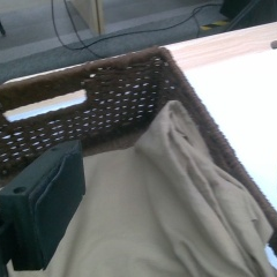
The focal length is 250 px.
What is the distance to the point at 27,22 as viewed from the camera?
1599mm

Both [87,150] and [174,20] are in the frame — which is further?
[174,20]

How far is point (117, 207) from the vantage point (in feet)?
0.858

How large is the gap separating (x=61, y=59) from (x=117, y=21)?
1.603ft

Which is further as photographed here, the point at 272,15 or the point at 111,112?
the point at 272,15

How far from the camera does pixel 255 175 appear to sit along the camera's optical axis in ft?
1.038

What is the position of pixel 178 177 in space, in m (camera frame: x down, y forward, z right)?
(0.032, 0.205, 0.033)

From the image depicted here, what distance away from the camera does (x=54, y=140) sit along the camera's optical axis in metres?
0.308

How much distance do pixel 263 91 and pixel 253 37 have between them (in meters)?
0.191

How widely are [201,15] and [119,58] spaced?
174.5 cm

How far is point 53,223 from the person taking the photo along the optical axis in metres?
0.079

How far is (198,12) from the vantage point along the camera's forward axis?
5.783 ft

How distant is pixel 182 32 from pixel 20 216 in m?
1.736

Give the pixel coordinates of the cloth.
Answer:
(172, 191)

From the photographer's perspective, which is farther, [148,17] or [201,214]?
[148,17]

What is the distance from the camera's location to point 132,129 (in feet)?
1.130

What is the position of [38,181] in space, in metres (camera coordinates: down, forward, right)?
(0.012, 0.074, -0.028)

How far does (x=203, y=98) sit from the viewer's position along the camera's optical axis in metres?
0.392
